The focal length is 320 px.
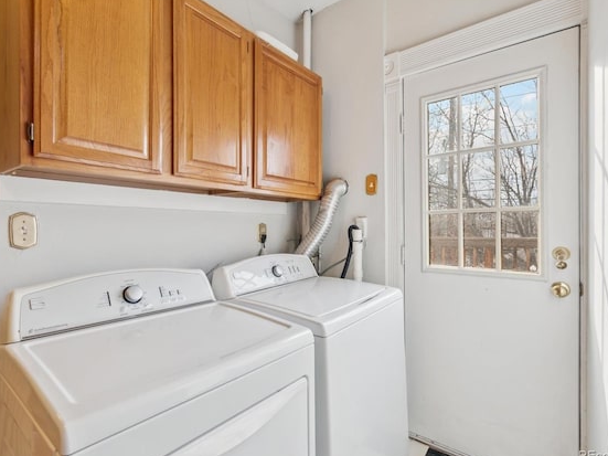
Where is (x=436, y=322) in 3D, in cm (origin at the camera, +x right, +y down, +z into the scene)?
(74, 53, 180)

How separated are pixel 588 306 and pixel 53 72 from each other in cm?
215

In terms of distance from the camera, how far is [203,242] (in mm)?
1696

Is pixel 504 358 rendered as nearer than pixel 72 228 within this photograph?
No

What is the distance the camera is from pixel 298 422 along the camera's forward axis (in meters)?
0.92

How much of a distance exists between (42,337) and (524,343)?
195 centimetres

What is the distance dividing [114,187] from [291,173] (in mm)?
859

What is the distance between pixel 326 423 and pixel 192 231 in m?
1.09

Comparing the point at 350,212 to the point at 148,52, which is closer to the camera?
the point at 148,52

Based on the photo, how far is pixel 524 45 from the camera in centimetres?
155

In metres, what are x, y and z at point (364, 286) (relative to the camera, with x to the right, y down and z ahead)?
(0.31, 0.30, 1.65)

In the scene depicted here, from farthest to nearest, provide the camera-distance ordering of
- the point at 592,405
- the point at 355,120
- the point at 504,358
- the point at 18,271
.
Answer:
the point at 355,120
the point at 504,358
the point at 592,405
the point at 18,271

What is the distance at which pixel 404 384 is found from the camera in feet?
5.07

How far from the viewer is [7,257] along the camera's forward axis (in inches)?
43.5

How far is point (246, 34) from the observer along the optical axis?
1.52 meters

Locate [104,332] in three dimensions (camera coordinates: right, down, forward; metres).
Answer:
(-0.62, 0.33, 0.98)

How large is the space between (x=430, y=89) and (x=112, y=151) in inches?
64.1

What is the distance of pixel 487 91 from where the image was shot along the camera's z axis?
1.67m

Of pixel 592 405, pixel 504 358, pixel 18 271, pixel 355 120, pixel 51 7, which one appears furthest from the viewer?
pixel 355 120

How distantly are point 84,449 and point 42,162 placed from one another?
0.79 meters

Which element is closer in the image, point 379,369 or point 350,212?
point 379,369

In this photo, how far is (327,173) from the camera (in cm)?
215

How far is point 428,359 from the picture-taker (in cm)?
182
